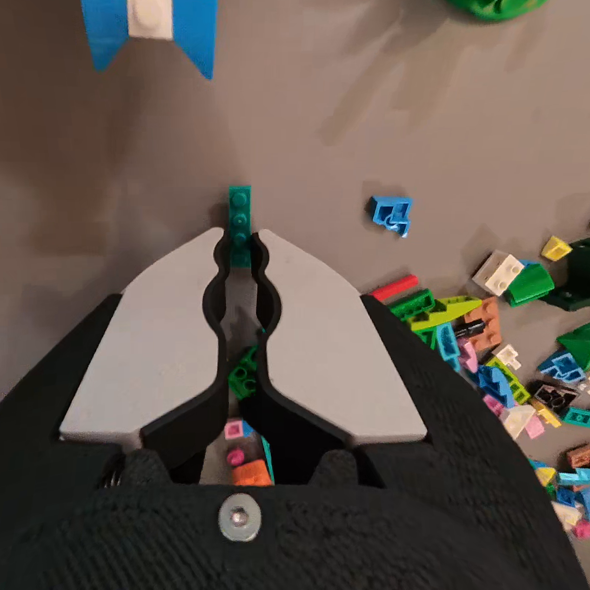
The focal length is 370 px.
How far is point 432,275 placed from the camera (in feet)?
0.574

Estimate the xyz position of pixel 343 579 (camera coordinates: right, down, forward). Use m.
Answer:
(0.005, 0.033, 0.049)

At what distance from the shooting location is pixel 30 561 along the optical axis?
4.5 centimetres

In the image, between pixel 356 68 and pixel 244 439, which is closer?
pixel 356 68

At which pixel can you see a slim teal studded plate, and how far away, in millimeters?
(240, 221), 134 millimeters

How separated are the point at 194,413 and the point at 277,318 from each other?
1.19 inches

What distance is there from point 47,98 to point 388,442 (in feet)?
0.461

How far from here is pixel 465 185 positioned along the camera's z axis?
0.164m

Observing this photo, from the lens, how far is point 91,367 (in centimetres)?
7.3

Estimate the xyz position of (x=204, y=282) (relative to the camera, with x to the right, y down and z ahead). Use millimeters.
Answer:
(-24, -4, 98)

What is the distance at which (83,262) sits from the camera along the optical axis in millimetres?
132

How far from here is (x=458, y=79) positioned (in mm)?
148

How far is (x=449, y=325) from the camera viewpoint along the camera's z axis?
179 millimetres

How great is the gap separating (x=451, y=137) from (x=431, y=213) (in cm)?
3.1

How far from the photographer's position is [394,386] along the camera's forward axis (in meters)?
0.078

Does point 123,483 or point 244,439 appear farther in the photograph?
point 244,439

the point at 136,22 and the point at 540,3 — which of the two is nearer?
the point at 136,22

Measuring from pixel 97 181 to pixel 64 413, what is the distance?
0.301 ft
